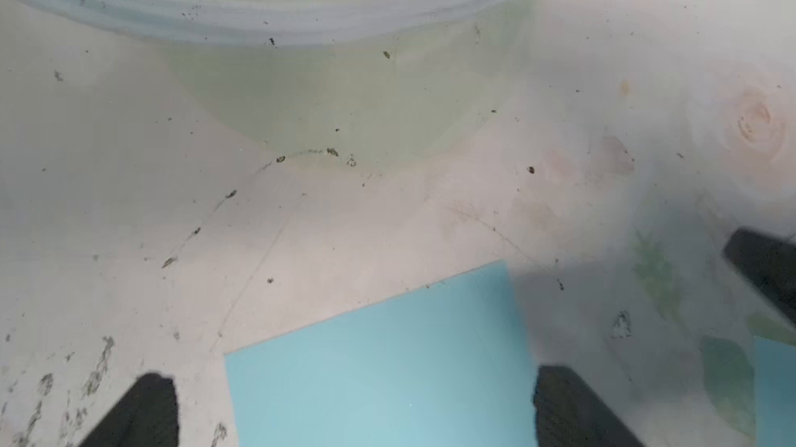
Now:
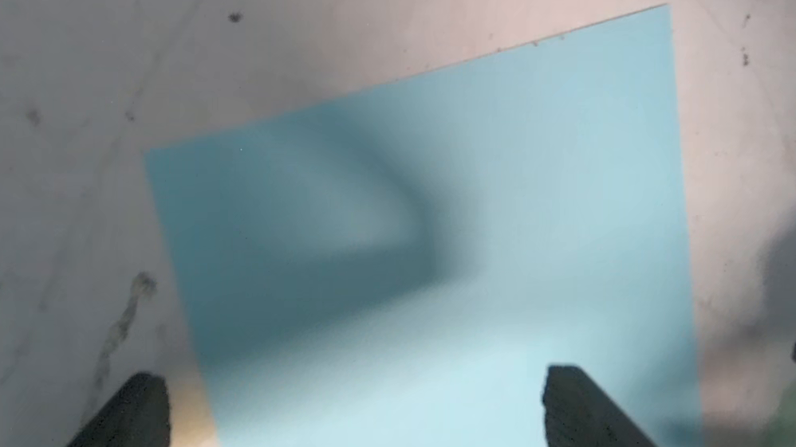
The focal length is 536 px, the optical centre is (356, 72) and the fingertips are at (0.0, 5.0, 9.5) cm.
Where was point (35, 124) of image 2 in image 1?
[177, 340]
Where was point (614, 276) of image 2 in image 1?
[501, 428]
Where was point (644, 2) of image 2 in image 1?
[489, 258]
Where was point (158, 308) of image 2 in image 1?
[227, 445]
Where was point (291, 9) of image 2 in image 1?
[297, 275]
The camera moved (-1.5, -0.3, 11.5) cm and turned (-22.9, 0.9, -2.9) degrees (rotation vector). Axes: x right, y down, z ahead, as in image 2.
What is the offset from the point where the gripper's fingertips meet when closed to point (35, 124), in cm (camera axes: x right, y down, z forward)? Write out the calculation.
Same point in image 1: (177, 340)
Lens distortion: small
Without the rotation = (177, 340) rotated by (22.9, -0.9, 2.9) degrees = (179, 99)
Parallax in x = 179 - 35 = 144 px
Pixels from centre = 179 - 356 = -177 px
Depth = (focal length × move right - pixels from centre × move ahead) / parallax = (536 × (-1.5) - (-177) × 11.5) / 144 = (-804 - (-2035.5)) / 144 = 1231.5 / 144 = 8.6 cm
Right of the camera = (x - centre x) × depth / focal length = (35 - 356) × 8.6 / 536 = -5.2 cm
Down from the camera = (y - centre y) × depth / focal length = (124 - 72) × 8.6 / 536 = 0.8 cm
From the fingertips = (right, down, depth) - fingertips = (-5.2, 0.8, 8.6) - (0.0, 5.0, 9.5) = (-5.2, -4.2, -0.9) cm
Between the fingers? no
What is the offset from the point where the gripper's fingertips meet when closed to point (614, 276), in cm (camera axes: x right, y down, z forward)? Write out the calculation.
Same point in image 1: (501, 428)
Lens distortion: small
Without the rotation = (501, 428) rotated by (22.9, -0.9, 2.9) degrees = (460, 178)
Parallax in x = 460 - 614 = -154 px
Pixels from centre = 460 - 356 = 104 px
Depth = (focal length × move right - pixels from centre × move ahead) / parallax = (536 × (-1.5) - 104 × 11.5) / (-154) = (-804 - 1196) / (-154) = -2000 / (-154) = 13.0 cm
Right of the camera ≈ 6.3 cm
Down from the camera ≈ 4.6 cm
From the fingertips = (right, down, depth) - fingertips = (6.3, 4.6, 13.0) - (0.0, 5.0, 9.5) = (6.3, -0.4, 3.5) cm
Between the fingers? no
